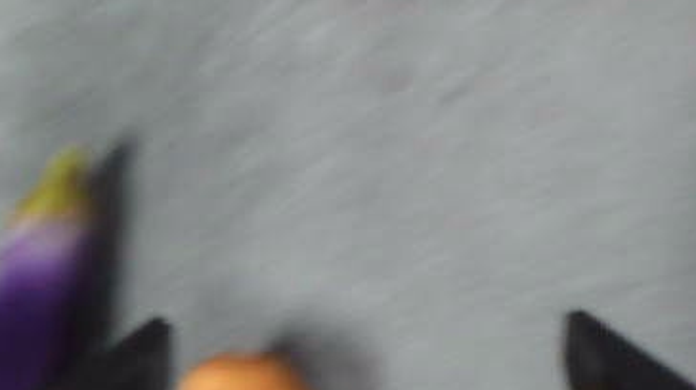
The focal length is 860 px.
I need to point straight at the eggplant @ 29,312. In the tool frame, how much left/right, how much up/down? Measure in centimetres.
13.2 to the left and 11.5 down

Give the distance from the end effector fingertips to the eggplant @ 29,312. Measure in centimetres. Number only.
25.5

